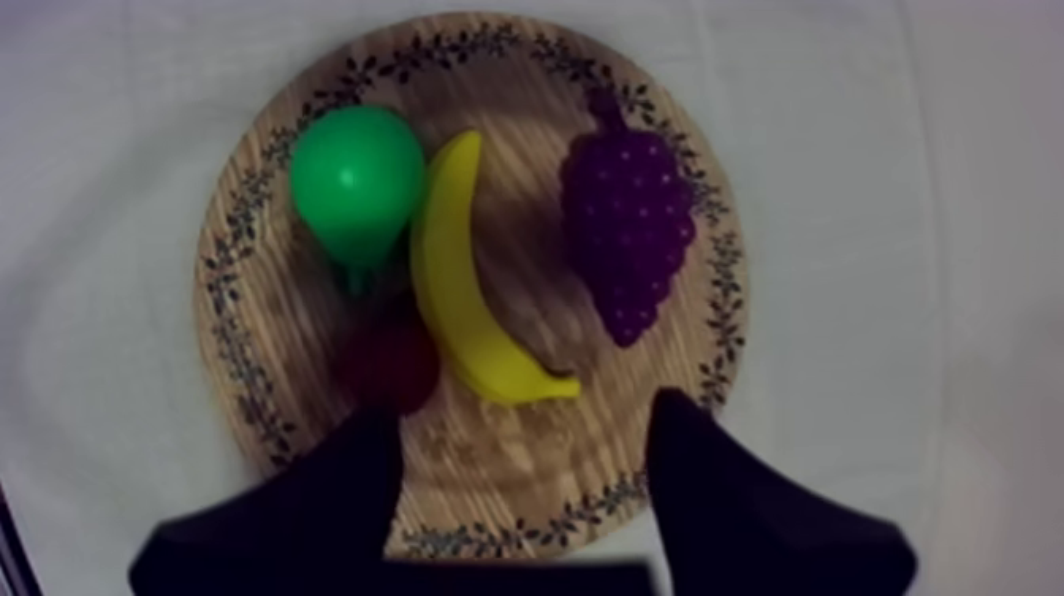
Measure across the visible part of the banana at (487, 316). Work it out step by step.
Physical span: about 12.2 cm
Endpoints: (429, 170), (521, 401)
Apparent span = sqrt((521 - 429)^2 + (401 - 170)^2) = 249 px
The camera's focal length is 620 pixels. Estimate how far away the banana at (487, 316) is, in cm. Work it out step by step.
Distance = focal length * physical span / apparent span = 620 * 12.2 / 249 = 30.4 cm
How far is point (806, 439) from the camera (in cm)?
38.8
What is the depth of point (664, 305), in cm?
34.4
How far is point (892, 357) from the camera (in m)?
0.40
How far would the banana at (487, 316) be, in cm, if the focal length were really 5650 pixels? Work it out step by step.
Distance = focal length * physical span / apparent span = 5650 * 12.2 / 249 = 276.8 cm
